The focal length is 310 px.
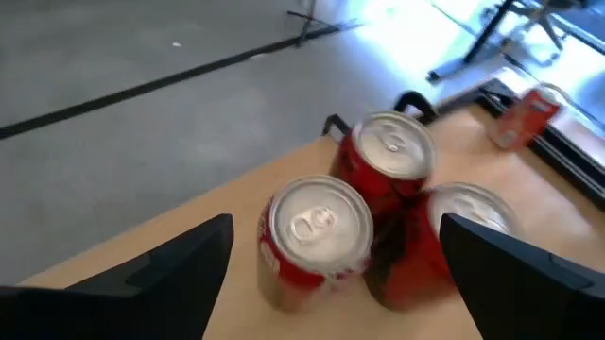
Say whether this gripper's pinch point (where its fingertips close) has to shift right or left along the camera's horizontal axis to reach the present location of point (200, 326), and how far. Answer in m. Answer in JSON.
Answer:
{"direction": "left", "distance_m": 0.039}

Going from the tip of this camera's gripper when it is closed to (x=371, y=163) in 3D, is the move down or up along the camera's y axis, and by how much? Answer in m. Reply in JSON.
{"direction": "up", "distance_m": 0.025}

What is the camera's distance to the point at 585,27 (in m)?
2.358

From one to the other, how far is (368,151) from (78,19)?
236.6cm

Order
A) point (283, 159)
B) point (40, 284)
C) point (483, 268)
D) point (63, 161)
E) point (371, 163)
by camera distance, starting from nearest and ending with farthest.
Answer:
point (483, 268), point (371, 163), point (40, 284), point (283, 159), point (63, 161)

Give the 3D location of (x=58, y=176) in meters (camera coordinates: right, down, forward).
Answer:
(-1.067, 0.013, 1.305)

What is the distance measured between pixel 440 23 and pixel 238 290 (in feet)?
9.090

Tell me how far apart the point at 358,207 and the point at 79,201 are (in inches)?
57.44

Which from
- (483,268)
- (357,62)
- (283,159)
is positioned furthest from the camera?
(357,62)

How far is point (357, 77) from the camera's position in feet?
6.326

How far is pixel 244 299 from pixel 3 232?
1.444 meters

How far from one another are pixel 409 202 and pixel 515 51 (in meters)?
2.909

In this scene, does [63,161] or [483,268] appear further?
[63,161]

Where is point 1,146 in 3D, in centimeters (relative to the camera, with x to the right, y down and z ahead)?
(-134.7, -11.7, 134.4)

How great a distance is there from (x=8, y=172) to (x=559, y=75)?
3440 mm

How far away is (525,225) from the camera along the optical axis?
1.637ft

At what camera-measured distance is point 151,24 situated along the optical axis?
75.36 inches

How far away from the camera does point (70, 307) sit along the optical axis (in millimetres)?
43

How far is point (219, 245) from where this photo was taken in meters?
0.094

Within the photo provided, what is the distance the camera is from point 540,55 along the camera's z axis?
241.7 cm

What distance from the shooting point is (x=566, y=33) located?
2.486 metres

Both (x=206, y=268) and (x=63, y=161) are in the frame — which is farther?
(x=63, y=161)

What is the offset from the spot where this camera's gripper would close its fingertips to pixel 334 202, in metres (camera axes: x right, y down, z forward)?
(0.006, -0.003, 0.057)

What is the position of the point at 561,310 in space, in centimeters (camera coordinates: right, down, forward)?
(5.1, 2.7, 6.0)

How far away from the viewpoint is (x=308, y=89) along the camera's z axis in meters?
1.807

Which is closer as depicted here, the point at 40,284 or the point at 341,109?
the point at 40,284

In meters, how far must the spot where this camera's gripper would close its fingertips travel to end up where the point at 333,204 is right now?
0.057
